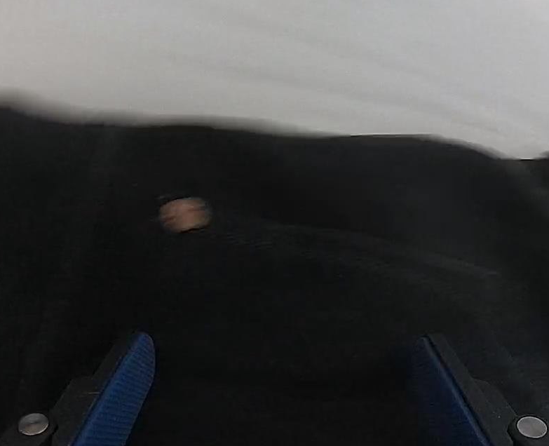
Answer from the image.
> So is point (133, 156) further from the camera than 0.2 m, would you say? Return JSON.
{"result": false}
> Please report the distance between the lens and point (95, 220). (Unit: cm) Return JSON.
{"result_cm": 12.8}
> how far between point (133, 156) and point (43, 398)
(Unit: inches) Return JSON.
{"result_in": 3.3}
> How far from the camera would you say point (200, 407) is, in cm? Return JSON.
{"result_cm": 10.7}
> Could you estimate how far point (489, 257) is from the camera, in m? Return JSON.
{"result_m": 0.145}
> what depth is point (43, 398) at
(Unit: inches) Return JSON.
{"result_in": 4.0}
